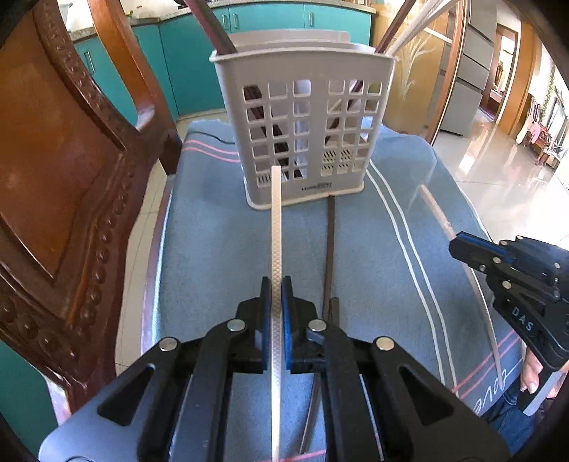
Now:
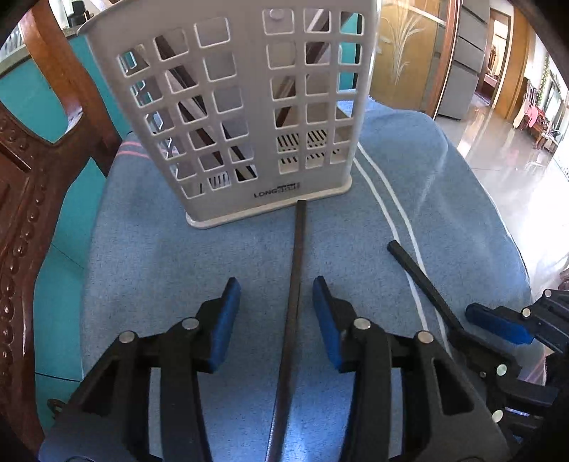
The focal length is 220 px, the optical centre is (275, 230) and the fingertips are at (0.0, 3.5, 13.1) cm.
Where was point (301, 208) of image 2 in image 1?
[331, 200]
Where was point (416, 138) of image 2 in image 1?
[411, 156]
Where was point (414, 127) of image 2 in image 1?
[411, 148]
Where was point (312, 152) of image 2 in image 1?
[341, 163]
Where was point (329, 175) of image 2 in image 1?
[350, 179]
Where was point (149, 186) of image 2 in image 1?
[215, 174]
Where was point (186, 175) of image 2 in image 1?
[262, 169]
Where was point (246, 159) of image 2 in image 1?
[303, 164]
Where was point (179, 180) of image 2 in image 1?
[257, 173]
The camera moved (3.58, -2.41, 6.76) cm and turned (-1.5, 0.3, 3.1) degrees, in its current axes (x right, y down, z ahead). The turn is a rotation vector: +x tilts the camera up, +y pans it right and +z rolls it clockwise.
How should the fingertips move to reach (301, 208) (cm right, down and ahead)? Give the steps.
Match in image 1: (331, 200)
Lens distortion: too large to triangulate
Estimated depth ≈ 14.9 cm
Right of the camera = (x − centre x) × depth ÷ focal length = (301 − 275) × 14.9 ÷ 220 = 1.8 cm
Down from the camera = (y − centre y) × depth ÷ focal length = (208 − 230) × 14.9 ÷ 220 = -1.5 cm
From the fingertips = (right, down, depth) − fingertips = (1.8, -1.5, 14.9) − (0.0, 3.5, 13.1) = (1.8, -5.0, 1.8) cm
Between the fingers? no
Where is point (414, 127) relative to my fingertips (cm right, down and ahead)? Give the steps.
Match in image 1: (411, 148)
Lens distortion: too large to triangulate
Estimated depth ≈ 18.5 cm
Right of the camera ≈ 15.2 cm
Down from the camera ≈ -11.3 cm
From the fingertips = (right, down, depth) − fingertips = (15.2, -11.3, 18.5) − (0.0, 3.5, 13.1) = (15.2, -14.8, 5.4) cm
Between the fingers? no
